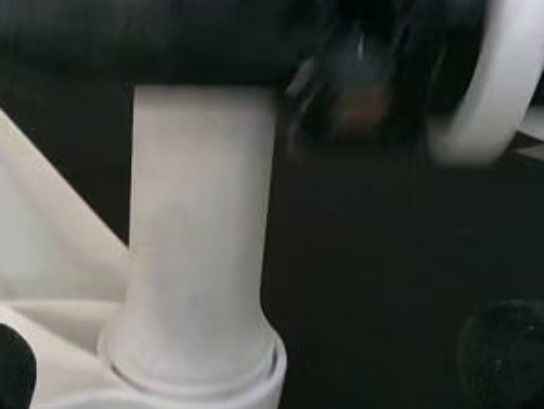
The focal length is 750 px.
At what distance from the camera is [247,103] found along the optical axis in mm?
187

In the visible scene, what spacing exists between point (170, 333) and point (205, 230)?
36mm

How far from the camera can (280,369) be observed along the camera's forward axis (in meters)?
0.23

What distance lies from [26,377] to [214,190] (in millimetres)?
111

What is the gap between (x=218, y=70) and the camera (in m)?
0.16

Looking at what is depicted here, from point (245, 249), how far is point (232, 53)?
0.07 m

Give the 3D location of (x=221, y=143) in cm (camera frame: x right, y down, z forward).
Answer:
(-1.3, -1.6, 19.4)

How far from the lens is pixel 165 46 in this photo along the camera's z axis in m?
0.15

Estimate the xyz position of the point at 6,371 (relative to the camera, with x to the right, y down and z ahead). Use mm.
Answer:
(-32, 20, 87)

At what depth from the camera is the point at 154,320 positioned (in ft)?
0.73

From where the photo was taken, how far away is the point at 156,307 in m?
0.22

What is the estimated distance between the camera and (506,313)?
0.315 ft

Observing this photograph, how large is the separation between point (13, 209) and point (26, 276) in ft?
0.16

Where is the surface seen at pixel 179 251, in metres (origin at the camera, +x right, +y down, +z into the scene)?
(-0.026, 0.013, 0.212)

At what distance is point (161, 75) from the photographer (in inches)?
6.38

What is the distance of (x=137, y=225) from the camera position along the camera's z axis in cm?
21.6

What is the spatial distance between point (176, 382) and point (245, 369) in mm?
21
